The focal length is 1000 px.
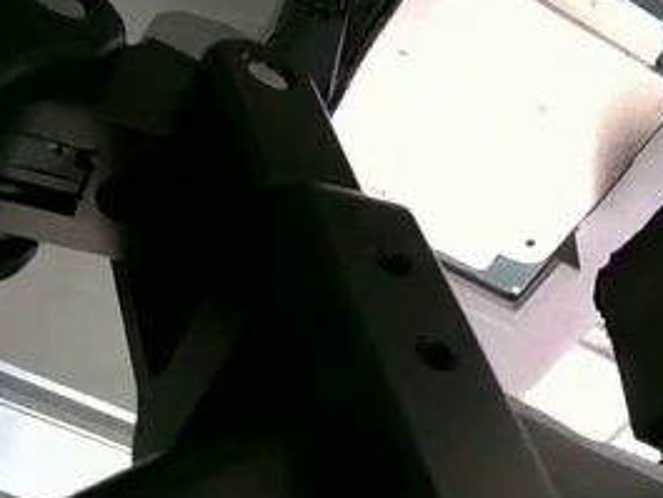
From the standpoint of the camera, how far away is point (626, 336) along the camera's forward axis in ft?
0.493

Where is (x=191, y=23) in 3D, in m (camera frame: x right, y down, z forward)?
(-0.018, -0.029, 0.136)

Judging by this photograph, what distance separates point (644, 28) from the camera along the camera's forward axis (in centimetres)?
13.9

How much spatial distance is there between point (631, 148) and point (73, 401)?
126 mm

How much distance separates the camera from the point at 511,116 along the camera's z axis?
14.8cm

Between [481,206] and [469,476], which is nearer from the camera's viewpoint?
[469,476]

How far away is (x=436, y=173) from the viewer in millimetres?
156

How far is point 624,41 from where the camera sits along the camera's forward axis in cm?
14.0

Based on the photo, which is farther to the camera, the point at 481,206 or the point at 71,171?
the point at 481,206

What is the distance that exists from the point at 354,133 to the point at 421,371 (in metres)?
0.077

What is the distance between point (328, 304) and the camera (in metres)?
0.086

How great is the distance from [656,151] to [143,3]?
3.26 inches

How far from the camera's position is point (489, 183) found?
0.156 meters

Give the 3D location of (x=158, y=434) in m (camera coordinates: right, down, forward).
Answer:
(-0.019, 0.021, 0.113)

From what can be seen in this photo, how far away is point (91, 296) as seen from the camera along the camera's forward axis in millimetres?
195

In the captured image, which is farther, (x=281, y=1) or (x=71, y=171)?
(x=281, y=1)

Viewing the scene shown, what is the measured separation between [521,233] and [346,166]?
0.062 meters

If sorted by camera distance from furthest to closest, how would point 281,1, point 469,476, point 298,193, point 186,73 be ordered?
point 281,1 → point 186,73 → point 298,193 → point 469,476

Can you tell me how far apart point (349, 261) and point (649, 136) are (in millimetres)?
78

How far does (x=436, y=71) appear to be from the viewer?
0.145 m

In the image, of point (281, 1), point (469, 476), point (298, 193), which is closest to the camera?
point (469, 476)

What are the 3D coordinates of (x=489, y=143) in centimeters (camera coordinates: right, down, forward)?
(2.4, -1.6, 15.1)

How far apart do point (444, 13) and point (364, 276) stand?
0.206 feet
